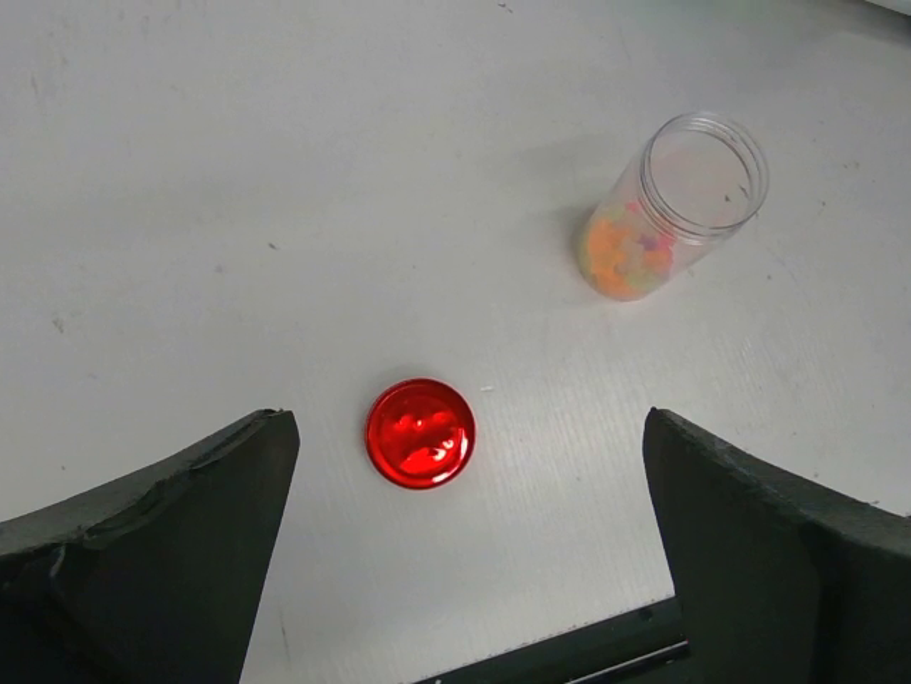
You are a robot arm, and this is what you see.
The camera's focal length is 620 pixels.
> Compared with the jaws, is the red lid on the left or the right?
left
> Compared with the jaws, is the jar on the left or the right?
right
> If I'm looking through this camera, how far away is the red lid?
0.365 m
